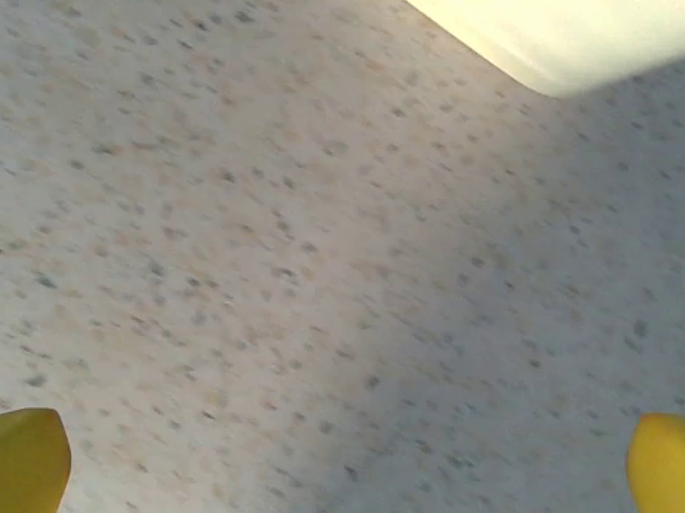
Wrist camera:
Input: What's the distance to the point at [517, 163] from the camera position?
A: 18.1cm B: 27.9cm C: 43.2cm
Output: A
Input: What's the distance to the point at [436, 44] from the camera position?
A: 17.4cm B: 52.6cm C: 30.2cm D: 91.4cm
Output: A
Input: What's the distance to the point at [559, 260] from the camera position?
A: 32.1cm B: 18.4cm
Output: B
Input: What's the distance to the point at [147, 494] from the camera position?
A: 29.7cm B: 15.5cm
Output: B
Input: What's the distance to the point at [244, 157] from the camera position?
A: 8.0cm B: 64.4cm C: 32.2cm D: 16.0cm
Output: D
Input: What's the distance to the point at [13, 509] from the camera position?
A: 3.9cm B: 17.1cm C: 1.9cm D: 8.2cm
Output: D
